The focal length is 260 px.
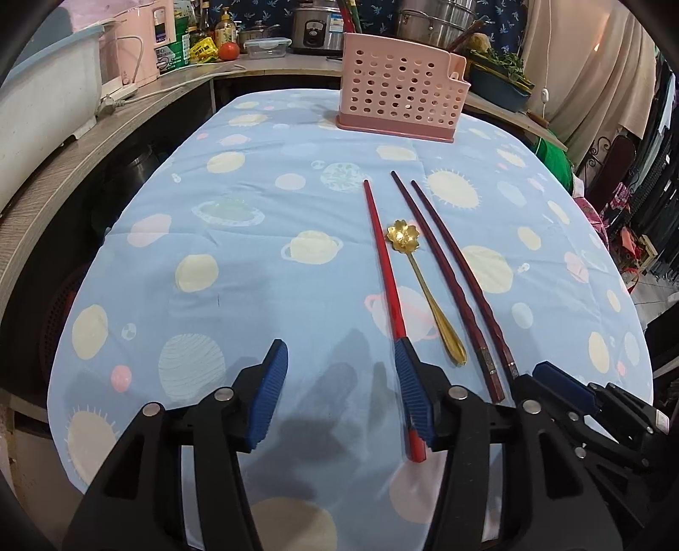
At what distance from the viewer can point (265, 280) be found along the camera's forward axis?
0.172 m

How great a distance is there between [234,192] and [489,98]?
84.9cm

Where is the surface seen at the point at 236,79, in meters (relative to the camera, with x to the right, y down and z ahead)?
(-0.279, -0.525, 0.510)

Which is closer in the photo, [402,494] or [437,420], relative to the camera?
[437,420]

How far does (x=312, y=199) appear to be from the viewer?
226 mm

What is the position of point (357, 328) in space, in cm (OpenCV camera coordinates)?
(1.1, 3.3, 15.9)

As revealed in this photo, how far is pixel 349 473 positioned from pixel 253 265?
0.483 feet

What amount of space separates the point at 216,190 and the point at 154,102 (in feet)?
0.774

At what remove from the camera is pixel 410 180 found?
261 millimetres

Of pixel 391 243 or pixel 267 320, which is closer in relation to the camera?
pixel 267 320

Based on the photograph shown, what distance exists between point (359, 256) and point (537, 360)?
6.47 inches

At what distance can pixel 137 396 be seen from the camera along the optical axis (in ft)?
0.370

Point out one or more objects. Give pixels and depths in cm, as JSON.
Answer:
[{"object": "red chopstick", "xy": [384, 271], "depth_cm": 18.4}, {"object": "planet-print tablecloth", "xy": [238, 271], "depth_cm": 17.4}, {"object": "pink perforated utensil holder", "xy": [399, 100], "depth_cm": 29.3}, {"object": "gold flower-bowl spoon", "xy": [418, 276], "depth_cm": 18.6}]

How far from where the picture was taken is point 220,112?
0.369 metres

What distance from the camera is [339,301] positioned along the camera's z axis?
0.553ft

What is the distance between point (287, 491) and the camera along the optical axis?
98mm

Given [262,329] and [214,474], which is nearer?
[214,474]

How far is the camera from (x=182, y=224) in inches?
7.74
